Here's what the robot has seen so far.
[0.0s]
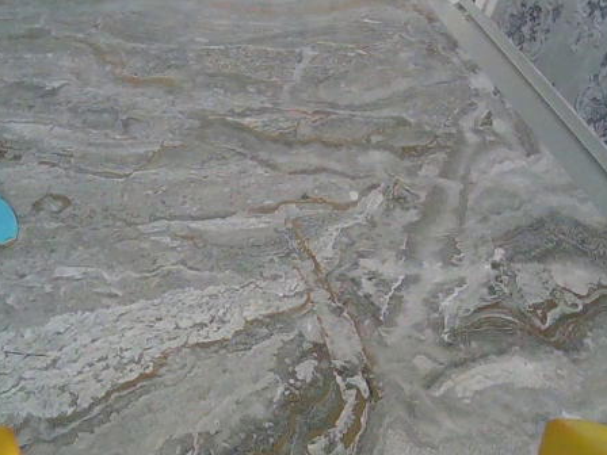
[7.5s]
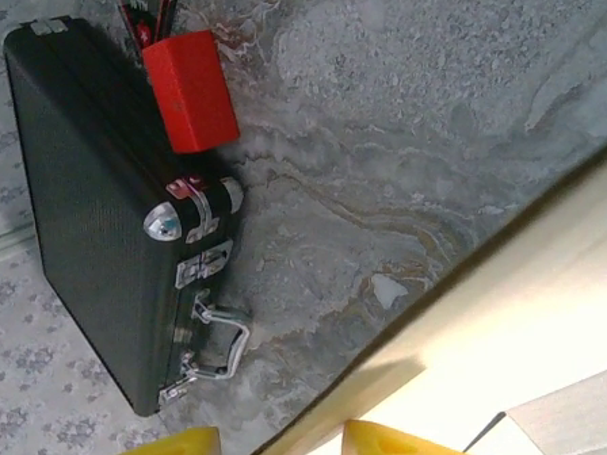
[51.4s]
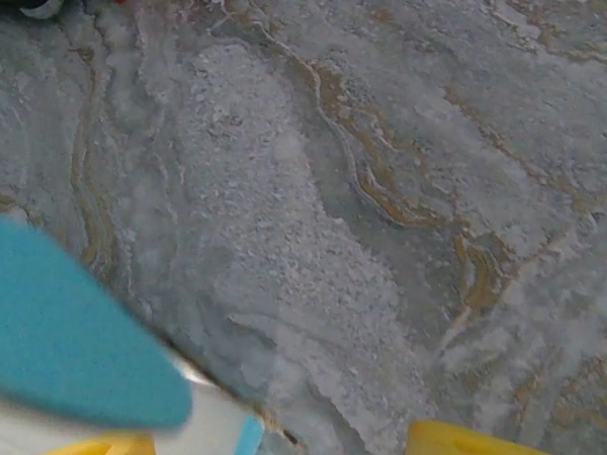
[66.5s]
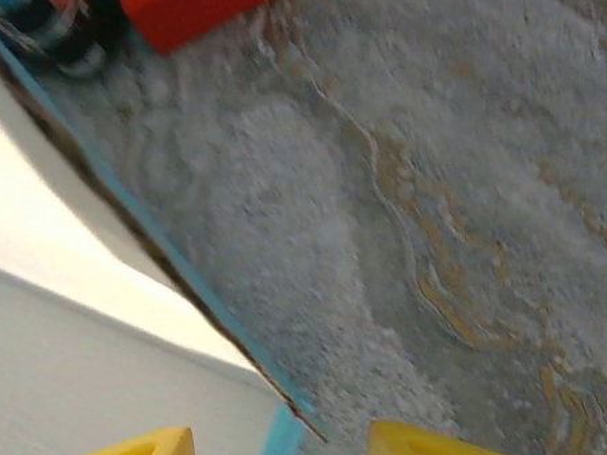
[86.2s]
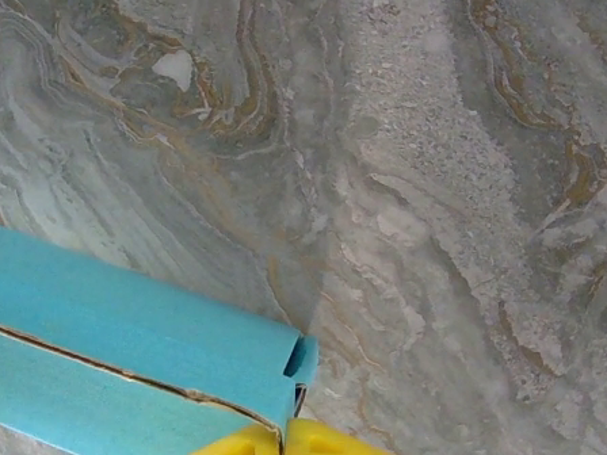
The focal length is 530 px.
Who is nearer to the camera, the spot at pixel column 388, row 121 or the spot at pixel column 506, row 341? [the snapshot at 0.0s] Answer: The spot at pixel column 506, row 341.
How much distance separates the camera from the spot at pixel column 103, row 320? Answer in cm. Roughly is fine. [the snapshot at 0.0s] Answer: 18 centimeters.
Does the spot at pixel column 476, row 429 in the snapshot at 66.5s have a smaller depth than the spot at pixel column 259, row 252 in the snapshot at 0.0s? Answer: Yes.
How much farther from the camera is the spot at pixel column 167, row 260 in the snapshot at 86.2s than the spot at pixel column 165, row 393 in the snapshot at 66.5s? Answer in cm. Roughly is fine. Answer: 6 centimeters.
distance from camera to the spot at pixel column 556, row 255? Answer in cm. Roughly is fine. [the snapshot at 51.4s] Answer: 20 centimeters.
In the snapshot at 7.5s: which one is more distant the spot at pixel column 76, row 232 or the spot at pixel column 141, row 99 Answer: The spot at pixel column 76, row 232.
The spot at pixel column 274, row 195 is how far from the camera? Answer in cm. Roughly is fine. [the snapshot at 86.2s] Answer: 25 centimeters.
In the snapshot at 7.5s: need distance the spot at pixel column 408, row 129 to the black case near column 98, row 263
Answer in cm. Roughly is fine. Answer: 27 centimeters.
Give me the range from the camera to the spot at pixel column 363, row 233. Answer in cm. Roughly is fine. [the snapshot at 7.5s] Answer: 26 centimeters.
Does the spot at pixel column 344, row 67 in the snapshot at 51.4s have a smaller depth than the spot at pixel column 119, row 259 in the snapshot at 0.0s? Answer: No.
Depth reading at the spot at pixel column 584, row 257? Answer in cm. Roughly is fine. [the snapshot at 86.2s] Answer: 24 centimeters.
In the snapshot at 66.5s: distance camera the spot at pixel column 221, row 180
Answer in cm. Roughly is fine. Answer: 21 centimeters.
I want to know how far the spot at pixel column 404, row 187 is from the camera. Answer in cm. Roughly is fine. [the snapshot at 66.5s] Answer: 18 centimeters.
